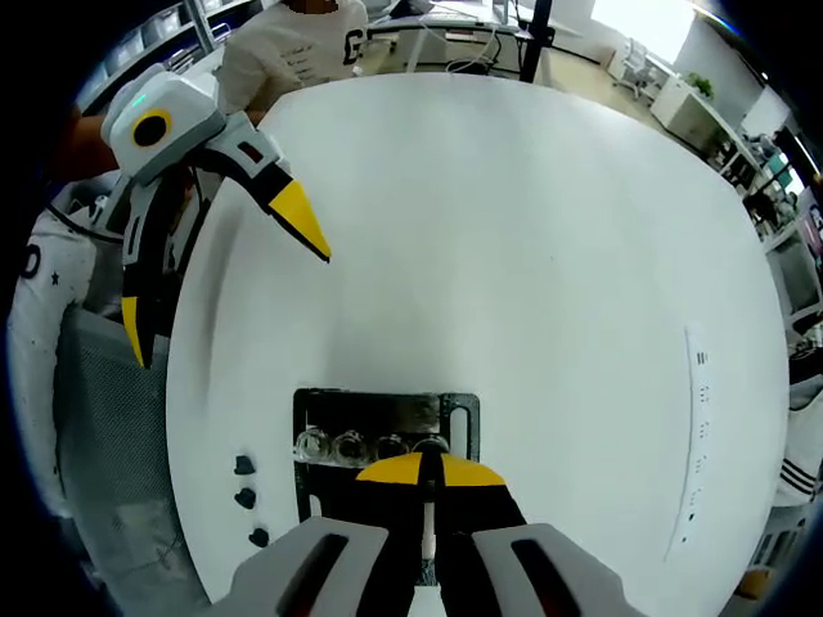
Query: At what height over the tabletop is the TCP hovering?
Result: approximately 6.3 cm
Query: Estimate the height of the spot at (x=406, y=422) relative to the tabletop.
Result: approximately 4.5 cm
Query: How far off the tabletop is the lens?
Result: approximately 20.0 cm
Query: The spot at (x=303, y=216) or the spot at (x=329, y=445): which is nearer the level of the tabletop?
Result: the spot at (x=329, y=445)
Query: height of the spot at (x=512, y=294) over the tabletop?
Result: approximately 0.0 cm
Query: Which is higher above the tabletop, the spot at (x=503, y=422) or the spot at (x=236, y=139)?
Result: the spot at (x=236, y=139)
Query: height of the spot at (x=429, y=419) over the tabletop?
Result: approximately 4.5 cm
